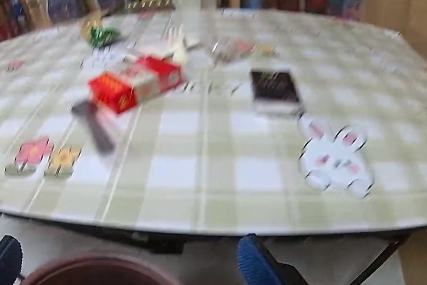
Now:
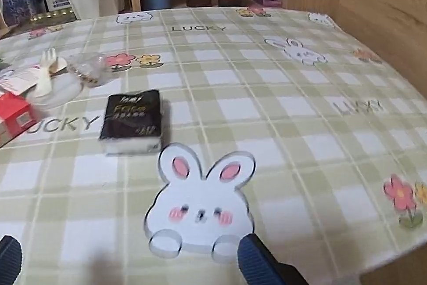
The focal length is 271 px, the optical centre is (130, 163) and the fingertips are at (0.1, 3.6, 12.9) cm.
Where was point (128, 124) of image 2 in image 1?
[276, 91]
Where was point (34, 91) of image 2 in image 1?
[171, 59]
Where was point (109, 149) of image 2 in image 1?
[259, 109]
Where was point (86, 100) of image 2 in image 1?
[224, 72]
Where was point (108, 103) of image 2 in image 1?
[250, 76]
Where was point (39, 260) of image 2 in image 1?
[216, 187]
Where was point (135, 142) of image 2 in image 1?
[282, 107]
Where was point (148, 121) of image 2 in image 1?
[290, 92]
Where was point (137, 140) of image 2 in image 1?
[284, 104]
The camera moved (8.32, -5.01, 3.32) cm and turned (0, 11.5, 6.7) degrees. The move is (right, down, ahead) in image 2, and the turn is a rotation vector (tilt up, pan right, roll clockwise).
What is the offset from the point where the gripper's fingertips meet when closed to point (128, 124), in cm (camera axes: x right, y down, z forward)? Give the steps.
In image 1: (276, 91)
Lens distortion: too large to triangulate
Estimated depth ≈ 21.4 cm
Right of the camera = (x - centre x) × depth / focal length = (128 - 130) × 21.4 / 271 = -0.2 cm
Down from the camera = (y - centre y) × depth / focal length = (124 - 163) × 21.4 / 271 = -3.1 cm
From the fingertips = (right, down, depth) - fingertips = (-0.2, -3.1, 21.4) - (0.1, 3.6, 12.9) = (-0.3, -6.7, 8.5) cm
Is that point where the fingertips would close? no
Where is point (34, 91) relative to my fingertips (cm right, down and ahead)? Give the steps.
In image 1: (171, 59)
Lens distortion: too large to triangulate
Estimated depth ≈ 29.7 cm
Right of the camera ≈ -11.4 cm
Down from the camera ≈ -8.5 cm
From the fingertips = (right, down, depth) - fingertips = (-11.4, -8.5, 29.7) - (0.1, 3.6, 12.9) = (-11.5, -12.1, 16.8) cm
Is that point where the fingertips would close? no
